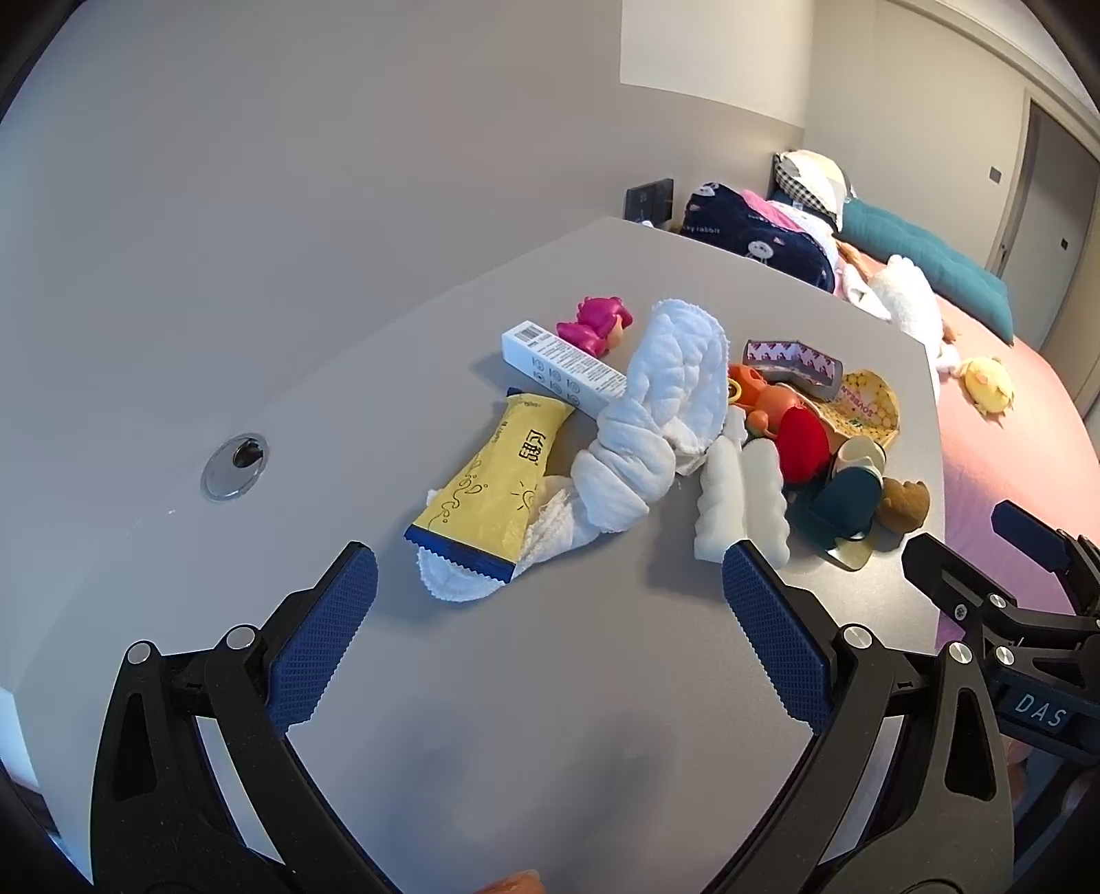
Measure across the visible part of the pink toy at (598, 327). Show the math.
Physical size ≈ 4.2 cm
Edge pixels: (578, 305), (616, 346)
Size in pixels = sqrt((616 - 578)^2 + (346 - 305)^2) = 56 px
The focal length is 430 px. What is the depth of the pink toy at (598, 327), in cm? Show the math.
Distance = focal length * physical size / size in pixels = 430 * 4.2 / 56 = 32.2 cm
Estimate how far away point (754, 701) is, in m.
0.157
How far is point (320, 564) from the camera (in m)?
0.203
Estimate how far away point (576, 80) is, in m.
0.368
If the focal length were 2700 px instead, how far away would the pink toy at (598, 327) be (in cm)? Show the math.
Distance = focal length * physical size / size in pixels = 2700 * 4.2 / 56 = 202.5 cm
